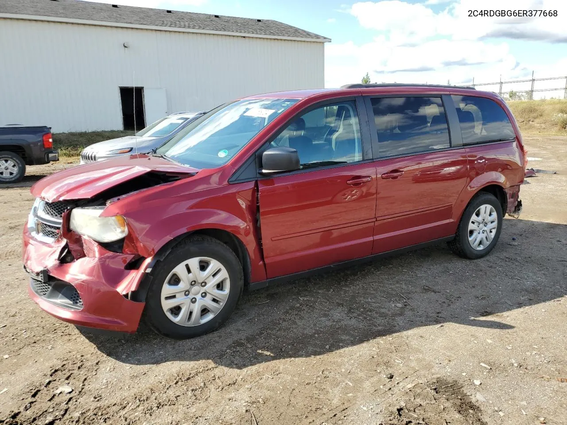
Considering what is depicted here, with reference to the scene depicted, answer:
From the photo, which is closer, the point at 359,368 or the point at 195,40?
the point at 359,368

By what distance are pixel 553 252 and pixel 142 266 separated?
4849 mm

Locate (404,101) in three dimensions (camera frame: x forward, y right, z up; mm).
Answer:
(4453, 1202, 1109)

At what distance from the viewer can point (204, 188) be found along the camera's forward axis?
3.30 meters

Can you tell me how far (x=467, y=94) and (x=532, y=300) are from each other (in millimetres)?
2341

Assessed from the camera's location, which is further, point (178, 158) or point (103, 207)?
point (178, 158)

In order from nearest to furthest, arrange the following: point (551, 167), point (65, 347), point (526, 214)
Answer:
point (65, 347) → point (526, 214) → point (551, 167)

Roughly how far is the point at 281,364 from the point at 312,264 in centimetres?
106

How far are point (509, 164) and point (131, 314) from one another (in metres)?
4.44

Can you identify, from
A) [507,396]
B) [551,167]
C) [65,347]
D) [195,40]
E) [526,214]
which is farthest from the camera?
[195,40]

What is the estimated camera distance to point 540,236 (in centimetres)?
611

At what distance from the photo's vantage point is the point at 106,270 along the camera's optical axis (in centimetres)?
301

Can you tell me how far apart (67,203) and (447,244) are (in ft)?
13.3

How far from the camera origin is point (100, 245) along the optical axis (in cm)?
306

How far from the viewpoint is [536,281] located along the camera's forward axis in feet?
15.0

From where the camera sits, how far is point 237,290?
137 inches

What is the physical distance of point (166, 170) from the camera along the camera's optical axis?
11.0 ft

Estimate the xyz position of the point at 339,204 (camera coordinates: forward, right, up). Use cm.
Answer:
(391, 49, 7)

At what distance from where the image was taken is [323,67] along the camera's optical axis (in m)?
26.6

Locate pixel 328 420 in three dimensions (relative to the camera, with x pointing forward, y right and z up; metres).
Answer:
(2.53, 0.26, -1.17)

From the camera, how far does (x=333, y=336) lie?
3.43 m

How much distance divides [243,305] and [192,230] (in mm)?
1064
